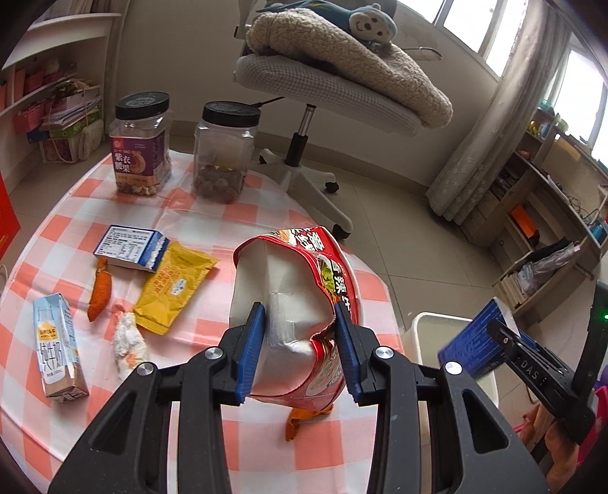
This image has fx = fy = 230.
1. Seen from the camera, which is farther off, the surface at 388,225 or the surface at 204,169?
surface at 388,225
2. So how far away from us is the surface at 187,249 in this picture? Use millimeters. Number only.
293
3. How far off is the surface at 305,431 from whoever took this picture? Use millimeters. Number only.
194
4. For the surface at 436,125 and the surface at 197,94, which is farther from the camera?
surface at 197,94
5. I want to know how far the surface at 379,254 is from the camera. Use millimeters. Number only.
869
